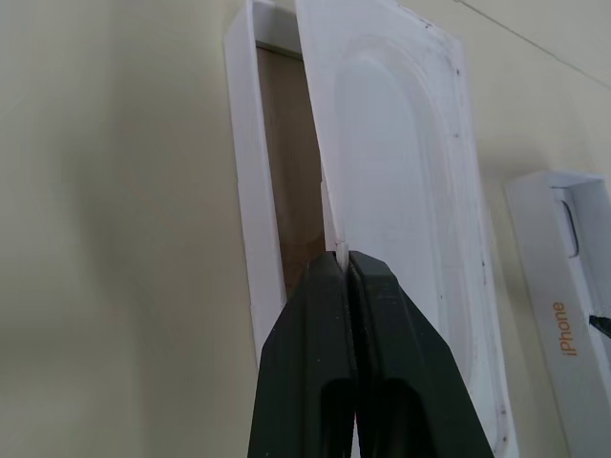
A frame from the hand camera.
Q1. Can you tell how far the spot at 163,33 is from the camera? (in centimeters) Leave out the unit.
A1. 13.0

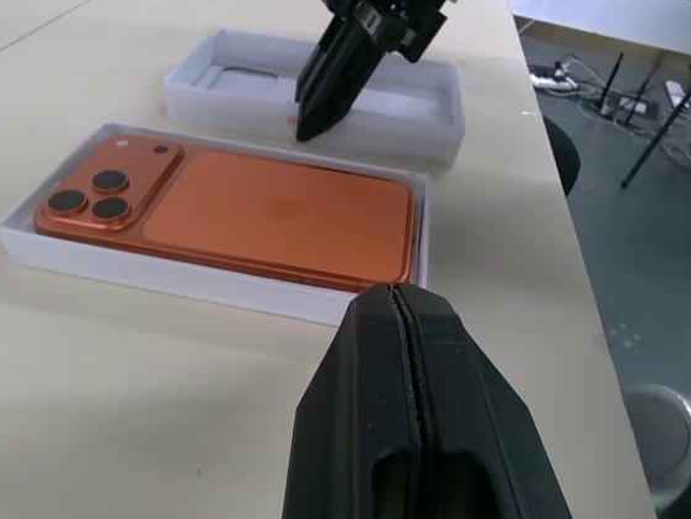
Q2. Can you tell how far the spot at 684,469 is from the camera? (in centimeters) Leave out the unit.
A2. 29.5

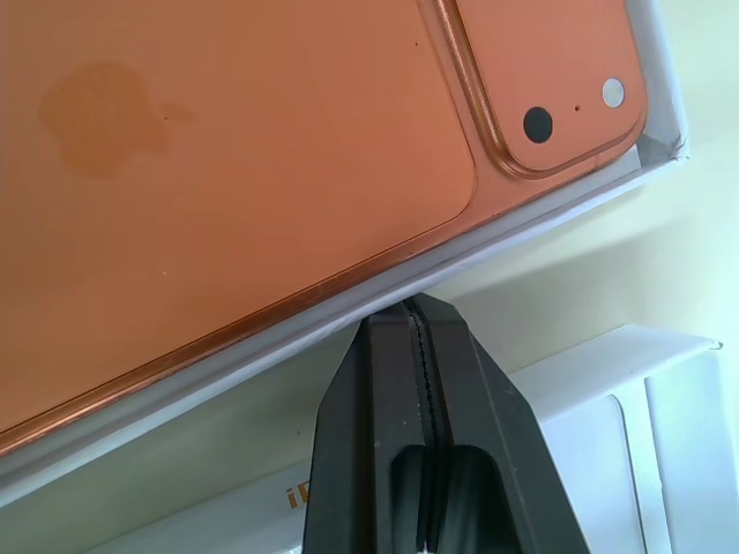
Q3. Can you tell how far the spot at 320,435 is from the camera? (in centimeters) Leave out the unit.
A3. 6.2

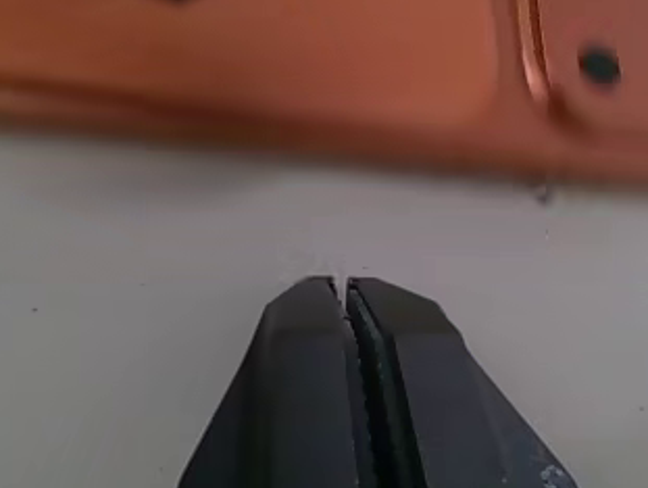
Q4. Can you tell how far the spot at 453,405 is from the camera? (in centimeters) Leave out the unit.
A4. 6.8

